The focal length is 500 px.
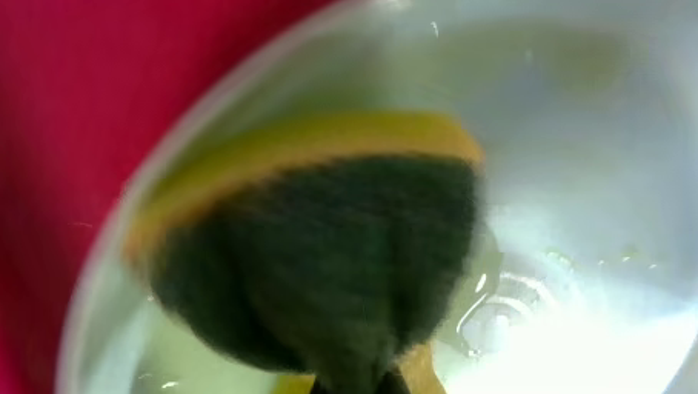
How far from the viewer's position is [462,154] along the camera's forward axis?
105 millimetres

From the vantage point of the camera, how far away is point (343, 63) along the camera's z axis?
9.5cm

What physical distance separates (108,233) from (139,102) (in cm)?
2.6

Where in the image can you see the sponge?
[317,240]

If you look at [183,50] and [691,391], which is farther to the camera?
[691,391]

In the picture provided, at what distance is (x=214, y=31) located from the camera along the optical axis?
3.58 inches

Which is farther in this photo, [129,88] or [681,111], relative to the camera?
[681,111]

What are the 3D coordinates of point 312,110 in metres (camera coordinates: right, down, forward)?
(-0.007, -0.017, 0.097)

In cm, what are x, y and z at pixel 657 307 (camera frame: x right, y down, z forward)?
(8.5, 3.0, 13.3)

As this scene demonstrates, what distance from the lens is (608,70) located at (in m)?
0.106

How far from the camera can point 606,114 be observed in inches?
4.30

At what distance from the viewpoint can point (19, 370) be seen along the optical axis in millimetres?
104

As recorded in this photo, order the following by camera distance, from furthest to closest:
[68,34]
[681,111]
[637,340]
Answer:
[637,340] > [681,111] > [68,34]

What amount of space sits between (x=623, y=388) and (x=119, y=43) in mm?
157

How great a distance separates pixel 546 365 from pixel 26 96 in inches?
5.31

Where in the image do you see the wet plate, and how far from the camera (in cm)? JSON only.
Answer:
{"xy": [609, 162], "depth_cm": 11.3}

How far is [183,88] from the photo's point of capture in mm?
93

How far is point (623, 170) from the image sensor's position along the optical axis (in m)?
0.115
